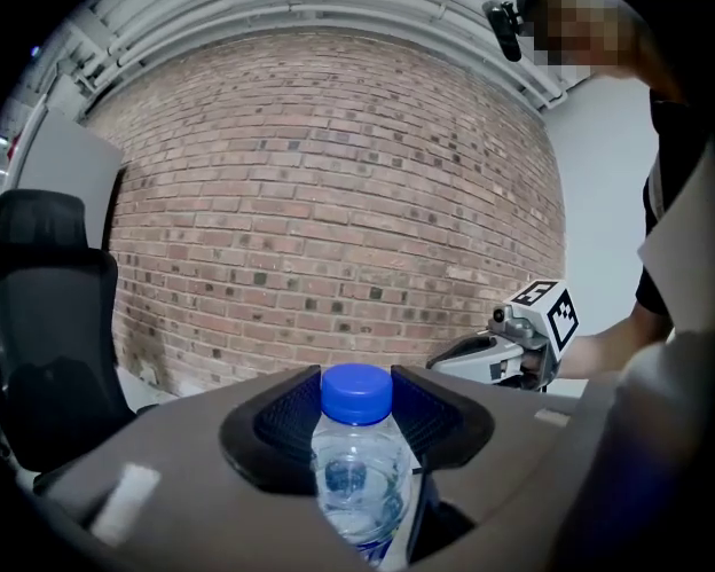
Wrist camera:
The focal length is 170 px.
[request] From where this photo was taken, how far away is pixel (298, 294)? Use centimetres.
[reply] 52.8 centimetres.
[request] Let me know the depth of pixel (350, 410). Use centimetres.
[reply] 7.7 centimetres.
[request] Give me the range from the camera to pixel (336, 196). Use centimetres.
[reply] 51.5 centimetres.
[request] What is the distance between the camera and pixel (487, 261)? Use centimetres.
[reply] 62.0 centimetres.
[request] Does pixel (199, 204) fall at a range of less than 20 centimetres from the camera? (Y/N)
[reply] N.
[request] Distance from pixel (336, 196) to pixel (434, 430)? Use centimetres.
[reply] 58.3 centimetres.
